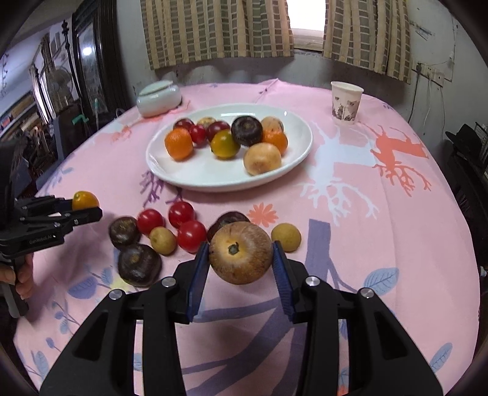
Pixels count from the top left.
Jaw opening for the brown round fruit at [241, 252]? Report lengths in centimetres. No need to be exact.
4 cm
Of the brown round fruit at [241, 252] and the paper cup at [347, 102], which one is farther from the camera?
the paper cup
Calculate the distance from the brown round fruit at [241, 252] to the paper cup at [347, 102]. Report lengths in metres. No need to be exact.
0.35 m
